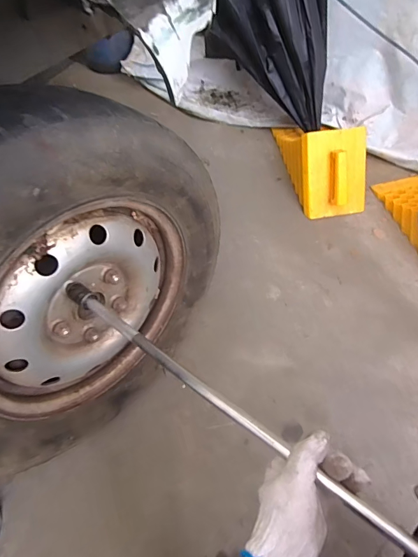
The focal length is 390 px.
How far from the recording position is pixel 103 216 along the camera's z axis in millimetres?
596

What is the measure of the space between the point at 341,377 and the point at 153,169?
0.620 metres

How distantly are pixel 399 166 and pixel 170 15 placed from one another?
0.960 meters

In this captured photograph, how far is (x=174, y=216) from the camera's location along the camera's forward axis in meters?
0.672

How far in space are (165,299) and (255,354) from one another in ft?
0.859

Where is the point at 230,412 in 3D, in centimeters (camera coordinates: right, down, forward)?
(2.6, 14.8, 44.3)

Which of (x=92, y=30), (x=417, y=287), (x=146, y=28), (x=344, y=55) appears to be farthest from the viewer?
(x=344, y=55)

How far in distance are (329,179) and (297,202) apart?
126 millimetres

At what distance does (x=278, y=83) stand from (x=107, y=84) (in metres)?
0.765

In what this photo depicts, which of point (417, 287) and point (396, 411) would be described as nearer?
point (396, 411)

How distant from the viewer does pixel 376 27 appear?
1156mm

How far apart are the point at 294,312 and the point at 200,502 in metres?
0.455

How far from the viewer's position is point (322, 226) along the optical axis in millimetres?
1145

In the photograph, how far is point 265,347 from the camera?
0.919 m

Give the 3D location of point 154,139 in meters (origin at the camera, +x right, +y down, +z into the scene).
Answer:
(-0.075, -0.197, 0.559)

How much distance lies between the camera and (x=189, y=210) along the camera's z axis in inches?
26.49

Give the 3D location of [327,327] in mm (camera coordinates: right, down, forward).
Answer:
(293, 118, 948)

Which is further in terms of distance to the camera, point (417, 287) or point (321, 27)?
point (321, 27)

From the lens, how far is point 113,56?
151.3 cm

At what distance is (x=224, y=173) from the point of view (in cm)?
128.9

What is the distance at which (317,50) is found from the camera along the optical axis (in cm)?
112.1

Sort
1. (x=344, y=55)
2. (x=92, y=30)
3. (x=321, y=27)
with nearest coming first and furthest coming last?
(x=92, y=30)
(x=321, y=27)
(x=344, y=55)

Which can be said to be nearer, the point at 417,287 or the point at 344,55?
the point at 417,287
